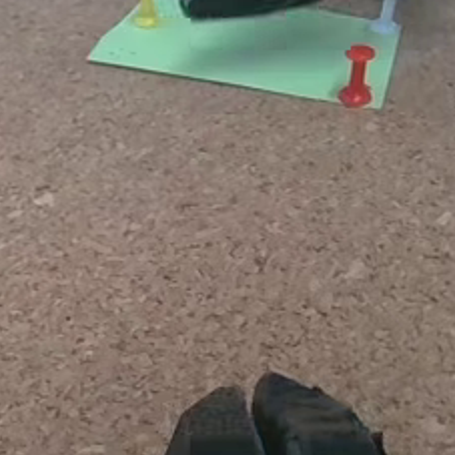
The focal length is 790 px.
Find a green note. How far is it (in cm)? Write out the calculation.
Pixel: (291, 53)
Edges: (115, 26), (391, 64)
Apparent span = sqrt((391 - 115)**2 + (64 - 26)**2) = 279 px
Actual span ~ 7.3 cm
Depth = focal length * actual span / apparent span = 790 * 7.3 / 279 = 20.7 cm
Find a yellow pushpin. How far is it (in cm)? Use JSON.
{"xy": [147, 17], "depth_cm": 21.0}
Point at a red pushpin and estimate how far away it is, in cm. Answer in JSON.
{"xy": [353, 97], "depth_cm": 18.0}
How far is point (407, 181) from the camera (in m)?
0.159
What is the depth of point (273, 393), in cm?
9.6
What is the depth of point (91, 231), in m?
0.146
